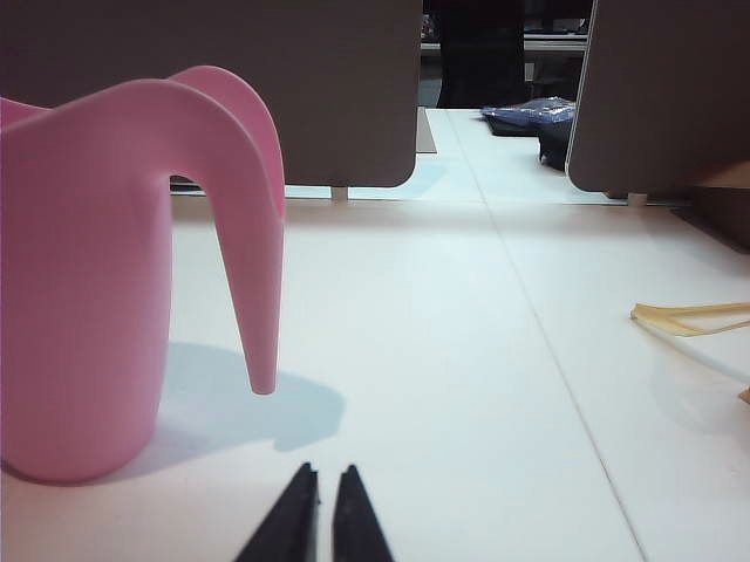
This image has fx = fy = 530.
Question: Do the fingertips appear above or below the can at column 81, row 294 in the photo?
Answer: below

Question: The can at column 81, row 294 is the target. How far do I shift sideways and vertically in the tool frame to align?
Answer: left by 5.2 inches, then down by 2.0 inches

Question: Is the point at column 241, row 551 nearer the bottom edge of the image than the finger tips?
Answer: yes

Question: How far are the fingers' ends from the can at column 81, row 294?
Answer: 7.8 inches

